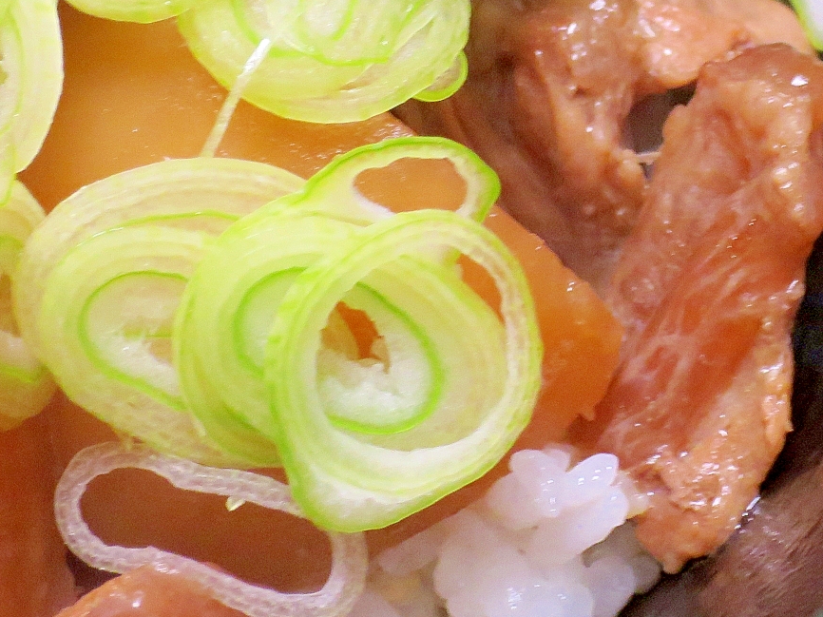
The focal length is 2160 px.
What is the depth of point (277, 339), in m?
0.116
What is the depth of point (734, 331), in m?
0.135
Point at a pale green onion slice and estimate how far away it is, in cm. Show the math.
Pixel: (407, 375)
Edge pixels: (323, 524), (475, 223)
Apparent span = √((475 - 323)² + (524 - 223)²) = 337 px
True span ≈ 1.9 cm
Distance = focal length · true span / apparent span = 2160 · 1.9 / 337 = 12.2 cm
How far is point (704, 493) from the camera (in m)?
0.133
